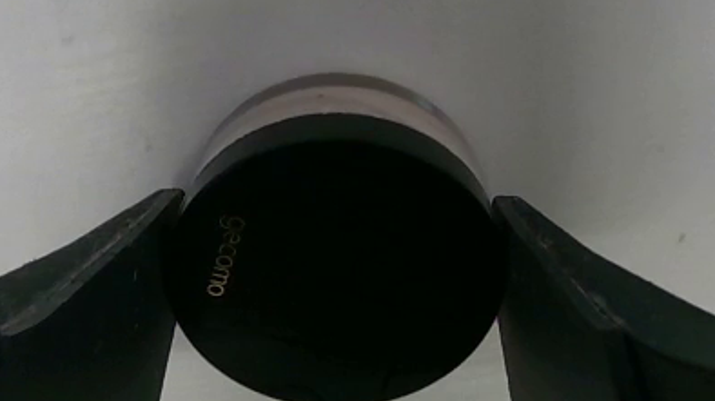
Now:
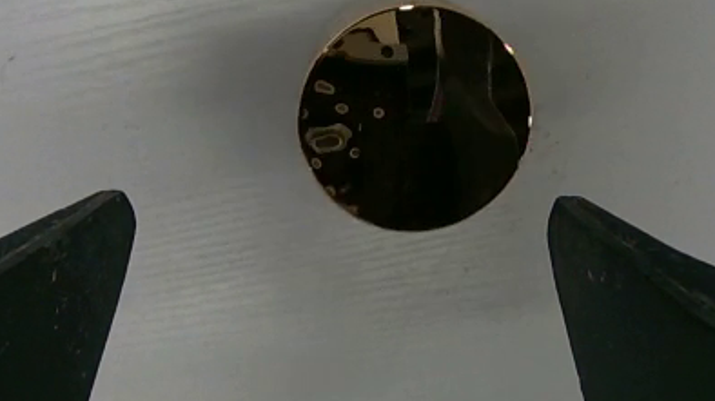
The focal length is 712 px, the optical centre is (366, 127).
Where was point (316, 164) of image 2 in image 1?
moved
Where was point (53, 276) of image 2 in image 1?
on the gripper
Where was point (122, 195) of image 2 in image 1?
on the gripper
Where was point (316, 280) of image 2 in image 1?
out of view
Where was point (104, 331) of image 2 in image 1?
on the gripper
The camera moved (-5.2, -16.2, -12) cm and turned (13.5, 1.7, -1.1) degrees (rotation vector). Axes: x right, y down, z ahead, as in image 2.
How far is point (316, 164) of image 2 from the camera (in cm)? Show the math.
Same point in image 1: it moved, so can't triangulate
Depth by eye: about 16.5 cm
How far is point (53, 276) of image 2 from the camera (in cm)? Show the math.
Same point in image 1: it moves with the camera, so can't triangulate
Depth by eye: about 11.4 cm
